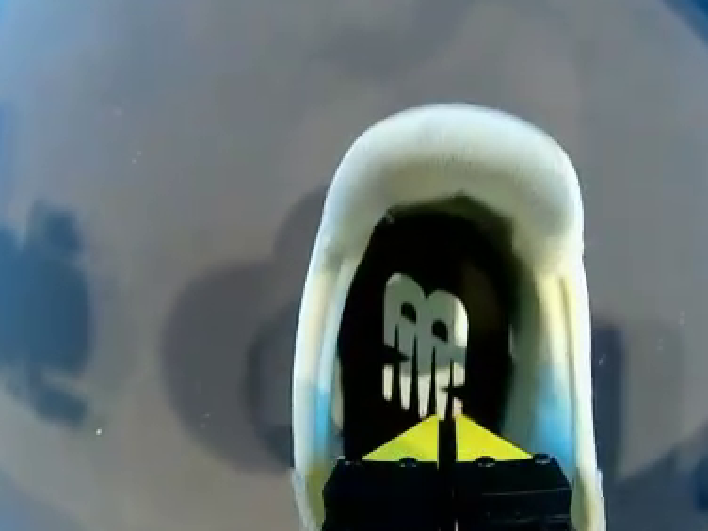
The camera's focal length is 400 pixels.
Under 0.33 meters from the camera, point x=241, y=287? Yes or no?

Yes.

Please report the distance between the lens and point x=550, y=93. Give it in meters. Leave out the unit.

0.168

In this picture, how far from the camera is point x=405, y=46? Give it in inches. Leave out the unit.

7.0

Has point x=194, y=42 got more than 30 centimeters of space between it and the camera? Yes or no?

No.

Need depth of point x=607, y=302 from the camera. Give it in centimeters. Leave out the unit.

16.1

